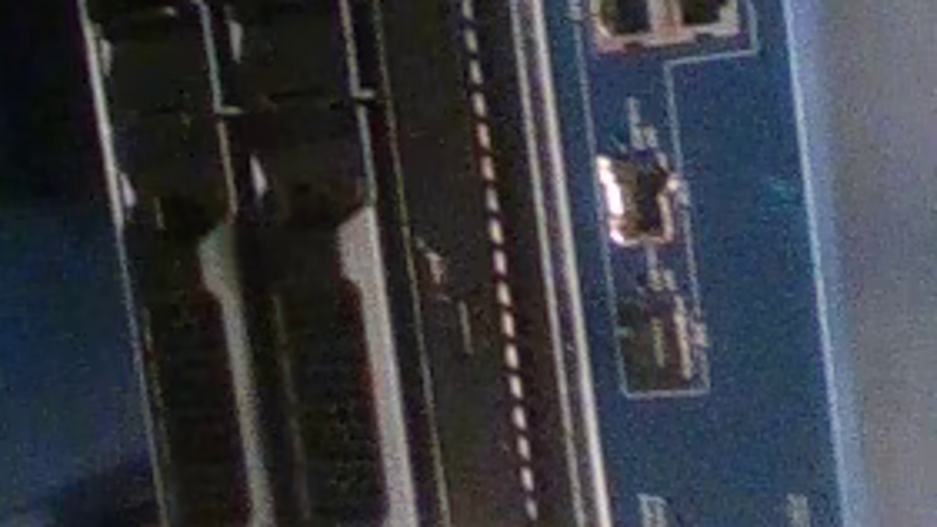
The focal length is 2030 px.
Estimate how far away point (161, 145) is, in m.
0.374
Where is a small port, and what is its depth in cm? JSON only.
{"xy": [635, 181], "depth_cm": 35.4}
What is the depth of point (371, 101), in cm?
35.9
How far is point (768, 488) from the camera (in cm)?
35.5
